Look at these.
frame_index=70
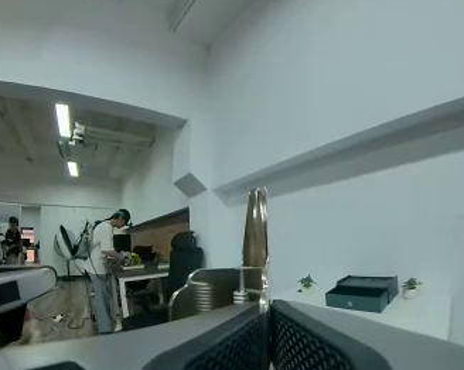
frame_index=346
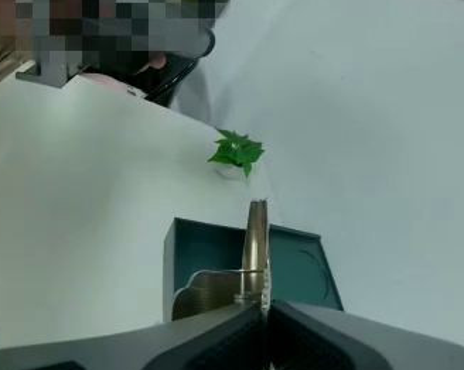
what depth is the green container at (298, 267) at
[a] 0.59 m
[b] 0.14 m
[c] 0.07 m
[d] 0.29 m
d
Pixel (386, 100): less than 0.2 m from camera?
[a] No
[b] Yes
a
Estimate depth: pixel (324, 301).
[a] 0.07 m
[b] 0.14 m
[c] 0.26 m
c
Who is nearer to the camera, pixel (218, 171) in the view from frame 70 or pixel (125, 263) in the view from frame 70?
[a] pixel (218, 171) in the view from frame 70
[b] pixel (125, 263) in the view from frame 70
a
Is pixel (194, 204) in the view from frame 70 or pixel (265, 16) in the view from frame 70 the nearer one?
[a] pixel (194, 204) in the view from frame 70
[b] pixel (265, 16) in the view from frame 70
b
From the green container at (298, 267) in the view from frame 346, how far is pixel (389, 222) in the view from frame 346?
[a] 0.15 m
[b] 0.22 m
a
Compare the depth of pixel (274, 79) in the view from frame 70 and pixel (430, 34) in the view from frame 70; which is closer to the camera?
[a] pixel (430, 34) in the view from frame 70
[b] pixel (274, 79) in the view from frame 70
a
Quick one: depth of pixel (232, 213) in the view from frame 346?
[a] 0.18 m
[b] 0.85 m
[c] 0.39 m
c
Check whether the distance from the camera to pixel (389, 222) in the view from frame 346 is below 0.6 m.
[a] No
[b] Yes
b
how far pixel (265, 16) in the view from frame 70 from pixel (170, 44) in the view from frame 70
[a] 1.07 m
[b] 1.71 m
a
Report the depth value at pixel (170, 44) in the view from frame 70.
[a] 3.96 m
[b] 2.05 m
b
